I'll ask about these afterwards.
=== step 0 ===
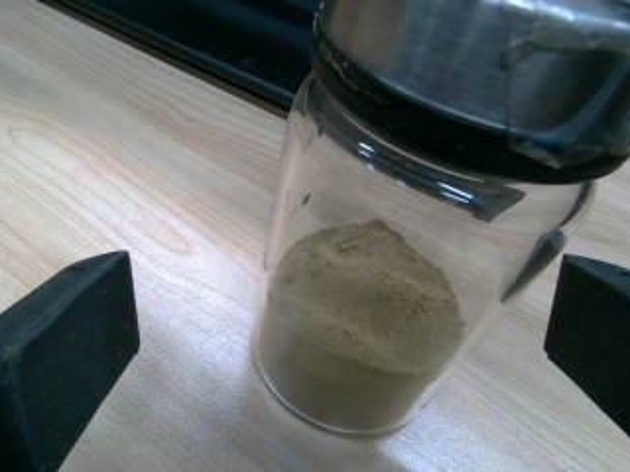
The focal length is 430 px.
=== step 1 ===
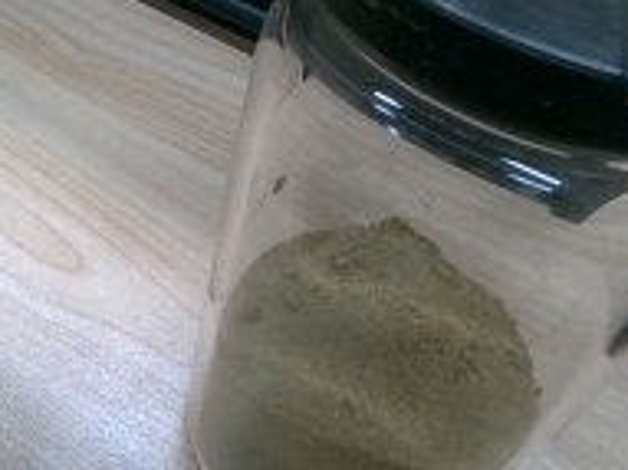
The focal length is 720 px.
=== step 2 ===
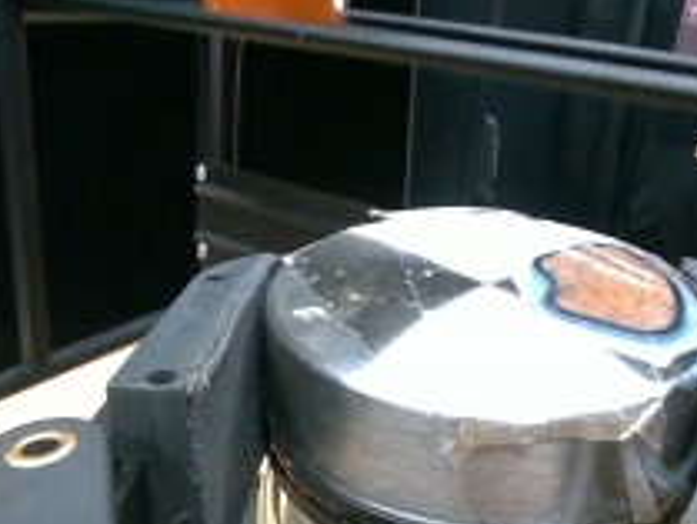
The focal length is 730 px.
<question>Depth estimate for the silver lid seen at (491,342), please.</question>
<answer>7.7 cm</answer>
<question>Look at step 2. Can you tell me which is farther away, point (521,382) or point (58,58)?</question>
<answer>point (58,58)</answer>
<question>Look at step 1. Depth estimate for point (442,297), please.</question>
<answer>7.6 cm</answer>
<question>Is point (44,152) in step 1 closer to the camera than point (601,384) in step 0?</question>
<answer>no</answer>
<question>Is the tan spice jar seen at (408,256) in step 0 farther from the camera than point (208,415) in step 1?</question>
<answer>no</answer>
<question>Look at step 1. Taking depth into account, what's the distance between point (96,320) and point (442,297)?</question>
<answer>9.1 cm</answer>
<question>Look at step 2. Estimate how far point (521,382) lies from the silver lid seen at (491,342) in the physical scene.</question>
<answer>0.7 cm</answer>
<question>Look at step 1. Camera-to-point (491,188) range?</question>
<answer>6.7 cm</answer>
